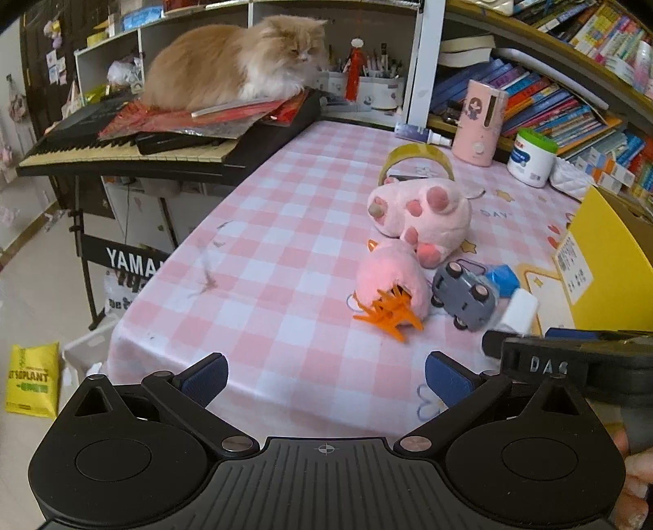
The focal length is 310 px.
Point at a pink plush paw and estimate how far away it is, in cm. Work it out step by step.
Position in the image: (429, 256)
Edge pixels: (428, 243), (428, 268)
Size in the image = 268 - 243 = 25 px
Real size ≈ 2.4 cm
Depth = focal length · real size / size in the image = 310 · 2.4 / 25 = 29.8 cm
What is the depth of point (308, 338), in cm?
22.9
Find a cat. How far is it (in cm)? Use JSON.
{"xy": [214, 65], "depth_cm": 44.6}
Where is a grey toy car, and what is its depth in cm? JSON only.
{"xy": [465, 295], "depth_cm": 22.9}
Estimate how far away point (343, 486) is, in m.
0.048
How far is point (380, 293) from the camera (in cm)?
20.9
